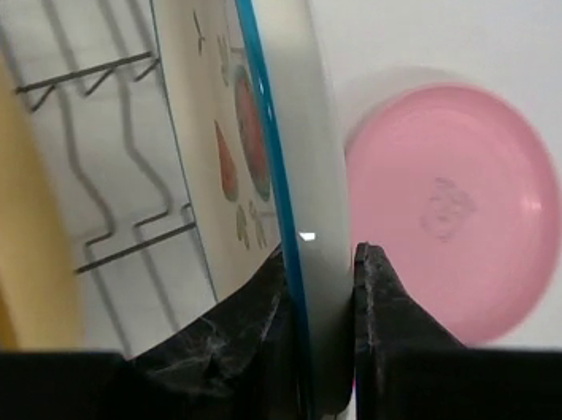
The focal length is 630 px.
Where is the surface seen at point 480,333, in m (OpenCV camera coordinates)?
(0.156, 0.097, 0.476)

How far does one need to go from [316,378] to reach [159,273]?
1.031ft

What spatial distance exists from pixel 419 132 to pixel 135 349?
251 millimetres

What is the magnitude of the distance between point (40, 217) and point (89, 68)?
0.686ft

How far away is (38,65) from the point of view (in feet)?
1.290

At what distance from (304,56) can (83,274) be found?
0.326 meters

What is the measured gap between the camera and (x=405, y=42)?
0.473 m

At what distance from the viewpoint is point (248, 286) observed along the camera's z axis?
0.361 ft

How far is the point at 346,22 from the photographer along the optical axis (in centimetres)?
45.8

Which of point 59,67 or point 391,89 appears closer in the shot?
point 59,67

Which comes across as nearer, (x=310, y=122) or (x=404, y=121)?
(x=310, y=122)

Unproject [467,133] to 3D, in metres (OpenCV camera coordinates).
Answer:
(0.148, -0.060, 0.479)

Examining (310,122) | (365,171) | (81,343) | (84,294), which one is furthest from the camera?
(365,171)

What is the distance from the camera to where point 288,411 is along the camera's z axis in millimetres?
106

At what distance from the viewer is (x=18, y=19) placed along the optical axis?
0.391m

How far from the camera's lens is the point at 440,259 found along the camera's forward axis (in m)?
0.469

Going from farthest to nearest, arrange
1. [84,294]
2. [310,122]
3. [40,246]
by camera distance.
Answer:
[84,294] → [40,246] → [310,122]

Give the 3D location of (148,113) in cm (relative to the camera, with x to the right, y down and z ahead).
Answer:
(-8.4, -6.3, 41.2)

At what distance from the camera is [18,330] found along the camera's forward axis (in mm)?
207

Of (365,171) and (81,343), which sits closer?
(81,343)

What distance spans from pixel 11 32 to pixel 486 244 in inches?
14.25

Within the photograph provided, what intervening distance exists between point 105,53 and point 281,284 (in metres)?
0.336

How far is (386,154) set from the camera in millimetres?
458
